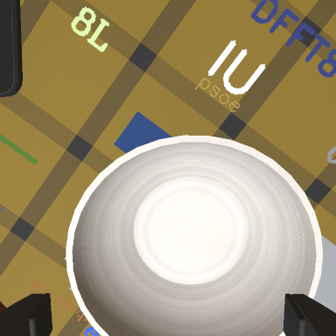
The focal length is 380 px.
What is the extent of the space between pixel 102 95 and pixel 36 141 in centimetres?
4.5

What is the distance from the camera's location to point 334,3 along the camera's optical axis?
19.0 cm

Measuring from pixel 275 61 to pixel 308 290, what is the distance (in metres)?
0.12

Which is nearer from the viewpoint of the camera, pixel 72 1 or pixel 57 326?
pixel 72 1

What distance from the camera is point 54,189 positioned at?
0.21 meters

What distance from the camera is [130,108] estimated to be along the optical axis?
20.3 centimetres

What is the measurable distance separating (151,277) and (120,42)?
0.13 m

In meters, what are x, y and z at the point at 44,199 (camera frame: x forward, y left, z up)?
(0.215, 0.071, -0.018)

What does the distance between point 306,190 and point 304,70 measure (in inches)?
2.54

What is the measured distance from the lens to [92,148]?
208mm

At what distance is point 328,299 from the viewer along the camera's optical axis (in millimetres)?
224

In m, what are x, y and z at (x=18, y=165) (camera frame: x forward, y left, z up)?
(0.211, 0.084, 0.001)

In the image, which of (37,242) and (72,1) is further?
(37,242)

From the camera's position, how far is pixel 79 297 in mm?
182

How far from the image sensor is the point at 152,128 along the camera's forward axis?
20.5 cm

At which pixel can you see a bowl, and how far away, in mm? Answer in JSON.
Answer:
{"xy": [193, 241], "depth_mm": 214}

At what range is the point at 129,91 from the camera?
0.20 metres
